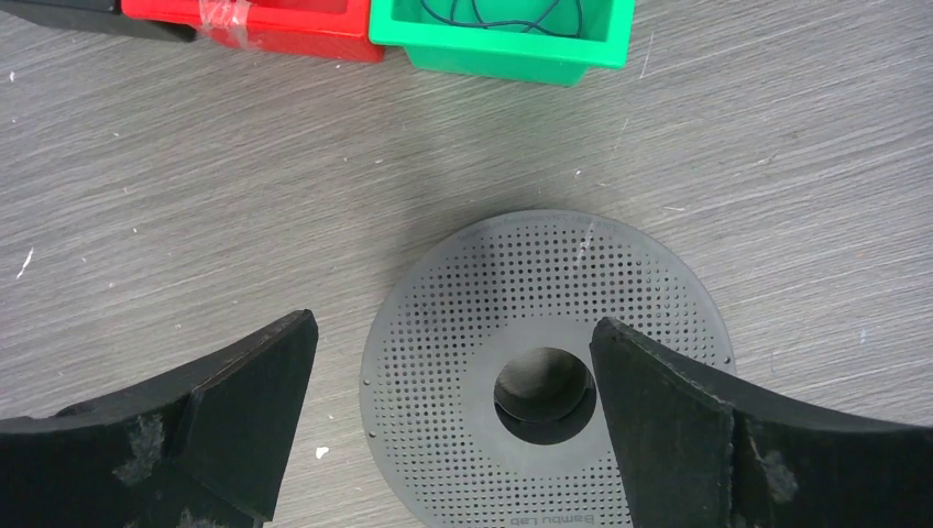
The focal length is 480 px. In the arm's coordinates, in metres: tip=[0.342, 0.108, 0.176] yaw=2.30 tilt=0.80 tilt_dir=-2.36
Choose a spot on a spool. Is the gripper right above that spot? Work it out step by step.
Spool: at (453, 321)
Spot straight below the gripper: (465, 289)
Offset right in the image ≈ -0.007 m
Offset up in the image ≈ -0.017 m
Image right, in the arm's axes = (cos(yaw), sin(yaw)) = (cos(2.30), sin(2.30)) = (-0.666, 0.746)
Image up, in the arm's axes = (-sin(yaw), cos(yaw)) = (-0.746, -0.666)
Move = offset right * image right + offset up * image up = -0.007 * (-0.666, 0.746) + (-0.017) * (-0.746, -0.666) = (0.017, 0.006) m
New position = tip + move = (0.342, 0.108) + (0.017, 0.006) = (0.359, 0.114) m
Length of the move = sqrt(0.017^2 + 0.006^2) = 0.018 m
Lined up (within 0.02 m)? 0.018 < 0.02, so yes
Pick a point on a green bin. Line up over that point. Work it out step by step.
Green bin: at (500, 37)
Spot straight below the gripper: (465, 289)
Offset right in the image ≈ 0.017 m
Offset up in the image ≈ 0.120 m
Image right, in the arm's axes = (cos(yaw), sin(yaw)) = (cos(2.30), sin(2.30)) = (-0.666, 0.746)
Image up, in the arm's axes = (-sin(yaw), cos(yaw)) = (-0.746, -0.666)
Move = offset right * image right + offset up * image up = 0.017 * (-0.666, 0.746) + 0.120 * (-0.746, -0.666) = (-0.101, -0.067) m
New position = tip + move = (0.342, 0.108) + (-0.101, -0.067) = (0.241, 0.041) m
Length of the move = sqrt((-0.101)^2 + (-0.067)^2) = 0.121 m
Already lined up (within 0.02 m)? 0.121 >= 0.02, so no
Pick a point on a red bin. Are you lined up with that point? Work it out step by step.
Red bin: at (253, 22)
Spot straight below the gripper: (465, 289)
Offset right in the image ≈ -0.098 m
Offset up in the image ≈ 0.129 m
Image right, in the arm's axes = (cos(yaw), sin(yaw)) = (cos(2.30), sin(2.30)) = (-0.666, 0.746)
Image up, in the arm's axes = (-sin(yaw), cos(yaw)) = (-0.746, -0.666)
Move = offset right * image right + offset up * image up = -0.098 * (-0.666, 0.746) + 0.129 * (-0.746, -0.666) = (-0.031, -0.159) m
New position = tip + move = (0.342, 0.108) + (-0.031, -0.159) = (0.311, -0.051) m
Length of the move = sqrt((-0.031)^2 + (-0.159)^2) = 0.162 m
Lined up (within 0.02 m)? 0.162 >= 0.02, so no
